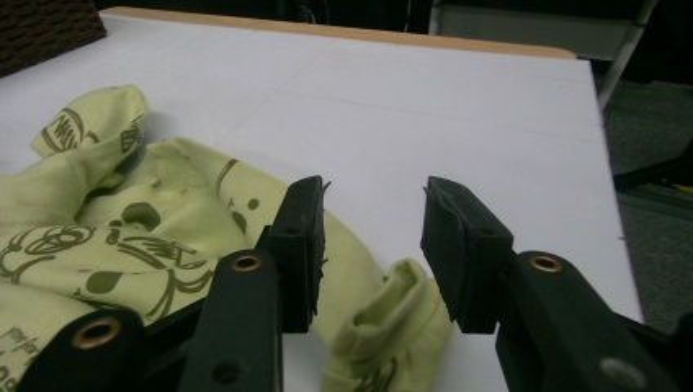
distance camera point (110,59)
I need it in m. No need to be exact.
0.43 m

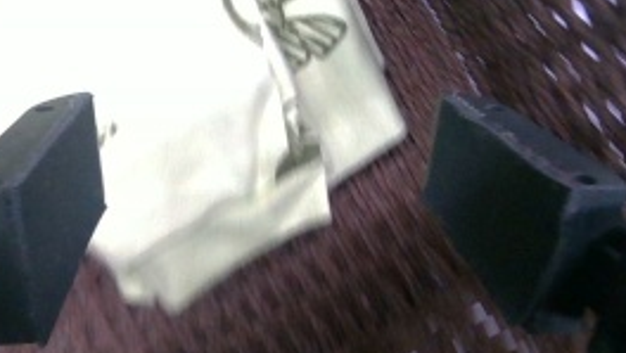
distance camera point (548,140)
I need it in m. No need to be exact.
0.09 m

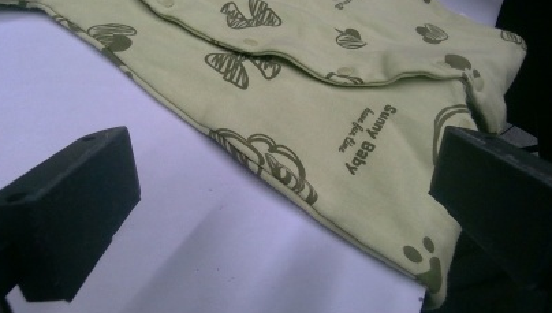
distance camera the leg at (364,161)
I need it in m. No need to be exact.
0.15 m

